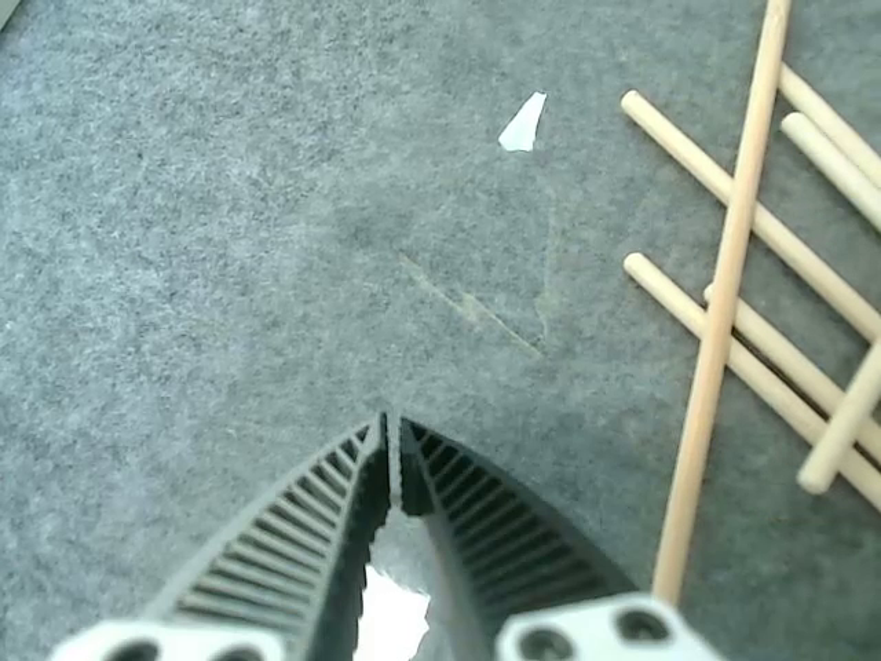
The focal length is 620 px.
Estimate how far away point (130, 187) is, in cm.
16.3
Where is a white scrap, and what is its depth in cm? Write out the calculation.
Location: (525, 120)
Edges: (513, 151), (527, 99)
Apparent size = √((527 − 513)² + (151 − 99)²) = 54 px
Actual size ≈ 1.3 cm
Distance = focal length × actual size / apparent size = 620 × 1.3 / 54 = 14.9 cm
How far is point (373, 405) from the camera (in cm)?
14.7
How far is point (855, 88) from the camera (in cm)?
14.3
